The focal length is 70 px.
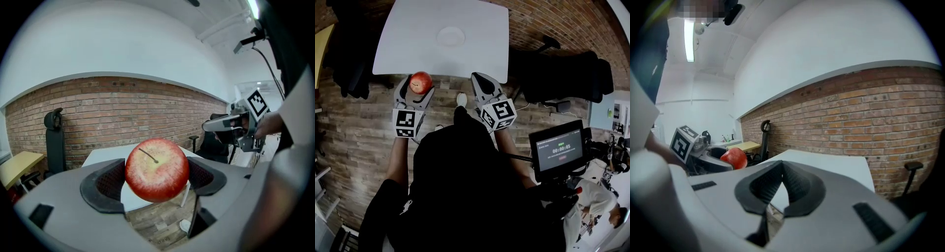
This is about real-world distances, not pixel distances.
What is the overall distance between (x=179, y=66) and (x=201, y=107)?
81.7 centimetres

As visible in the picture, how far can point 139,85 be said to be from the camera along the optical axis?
693mm

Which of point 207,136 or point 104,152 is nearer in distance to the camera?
point 104,152

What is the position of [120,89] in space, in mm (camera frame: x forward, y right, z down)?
(616, -352, -334)

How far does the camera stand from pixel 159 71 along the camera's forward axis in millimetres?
631

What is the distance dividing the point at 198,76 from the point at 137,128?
1.143 m

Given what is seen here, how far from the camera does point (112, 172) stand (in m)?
0.052

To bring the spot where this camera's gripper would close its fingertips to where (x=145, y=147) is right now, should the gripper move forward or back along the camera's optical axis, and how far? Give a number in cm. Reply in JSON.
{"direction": "back", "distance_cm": 3.5}

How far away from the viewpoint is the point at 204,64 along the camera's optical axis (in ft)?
3.254

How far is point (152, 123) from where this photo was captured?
2.673ft

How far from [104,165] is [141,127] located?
0.716 m

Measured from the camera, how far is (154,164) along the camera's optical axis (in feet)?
0.205

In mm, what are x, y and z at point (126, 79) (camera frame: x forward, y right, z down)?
(625, -307, -441)

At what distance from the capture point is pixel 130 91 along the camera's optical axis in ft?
2.178

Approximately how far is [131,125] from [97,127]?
319mm

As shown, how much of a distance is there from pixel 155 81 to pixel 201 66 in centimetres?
90.9

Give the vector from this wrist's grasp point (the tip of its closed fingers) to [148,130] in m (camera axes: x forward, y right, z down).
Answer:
(0.692, -0.105, 0.007)

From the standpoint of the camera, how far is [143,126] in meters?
0.770

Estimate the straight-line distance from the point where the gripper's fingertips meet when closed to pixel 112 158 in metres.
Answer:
0.528

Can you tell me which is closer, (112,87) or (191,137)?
(112,87)

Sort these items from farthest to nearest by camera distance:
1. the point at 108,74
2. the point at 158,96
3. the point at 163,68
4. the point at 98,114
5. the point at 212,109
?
the point at 212,109
the point at 158,96
the point at 163,68
the point at 98,114
the point at 108,74

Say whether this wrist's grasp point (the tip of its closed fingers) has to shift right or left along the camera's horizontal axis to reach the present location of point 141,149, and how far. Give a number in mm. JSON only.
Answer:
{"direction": "left", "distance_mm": 25}

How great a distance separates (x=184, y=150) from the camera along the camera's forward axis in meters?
0.574

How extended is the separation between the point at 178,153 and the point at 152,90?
2.658 feet

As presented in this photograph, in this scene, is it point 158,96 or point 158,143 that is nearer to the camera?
point 158,143

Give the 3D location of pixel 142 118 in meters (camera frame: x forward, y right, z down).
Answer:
(0.757, -0.154, -0.066)

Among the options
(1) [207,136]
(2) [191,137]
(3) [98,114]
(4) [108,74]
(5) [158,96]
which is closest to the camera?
(4) [108,74]
